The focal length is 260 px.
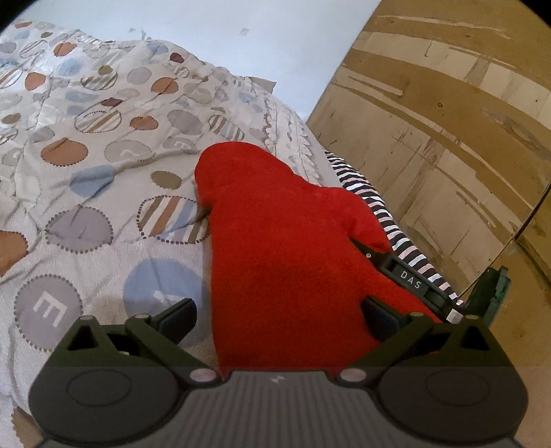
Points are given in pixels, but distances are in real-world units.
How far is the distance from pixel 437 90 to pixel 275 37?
92.2 cm

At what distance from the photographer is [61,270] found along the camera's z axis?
13.7 centimetres

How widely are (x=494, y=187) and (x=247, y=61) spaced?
1.32 meters

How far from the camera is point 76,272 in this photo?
0.14 m

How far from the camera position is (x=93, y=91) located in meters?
0.32

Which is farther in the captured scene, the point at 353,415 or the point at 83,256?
the point at 83,256

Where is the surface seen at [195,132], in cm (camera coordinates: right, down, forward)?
(-14.1, -17.9, 38.8)

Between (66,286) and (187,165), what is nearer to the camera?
(66,286)

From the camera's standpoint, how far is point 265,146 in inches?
19.65

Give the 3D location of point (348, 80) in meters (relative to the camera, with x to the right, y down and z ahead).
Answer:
(0.393, -0.892, 1.198)

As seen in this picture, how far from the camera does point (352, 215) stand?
0.950 ft

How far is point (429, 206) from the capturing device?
0.75 m

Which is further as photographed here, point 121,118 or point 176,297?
point 121,118

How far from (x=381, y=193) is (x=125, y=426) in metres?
1.02

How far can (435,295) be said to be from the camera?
19.3cm

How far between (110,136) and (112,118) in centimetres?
5.9

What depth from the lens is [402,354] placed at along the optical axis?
67 millimetres
